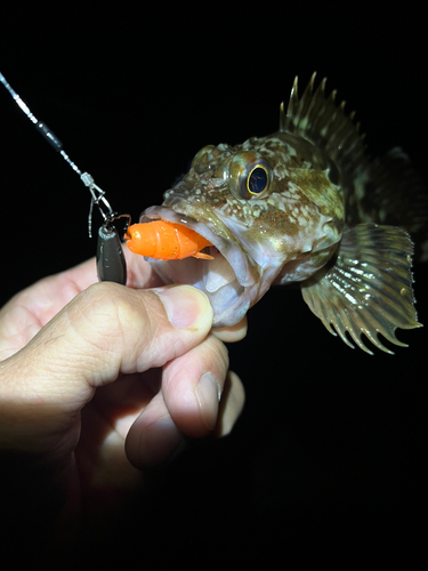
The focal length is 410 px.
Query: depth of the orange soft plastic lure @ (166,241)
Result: Roughly 0.149 m.
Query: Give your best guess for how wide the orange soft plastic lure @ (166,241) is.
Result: Roughly 0.014 m.
